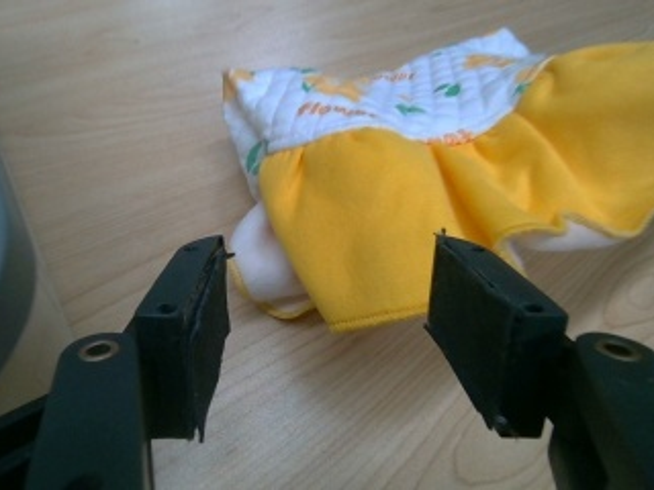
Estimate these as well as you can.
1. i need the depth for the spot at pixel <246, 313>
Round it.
18cm
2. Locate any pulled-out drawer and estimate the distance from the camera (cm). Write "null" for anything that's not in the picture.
null
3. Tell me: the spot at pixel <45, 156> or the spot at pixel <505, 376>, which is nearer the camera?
the spot at pixel <505, 376>
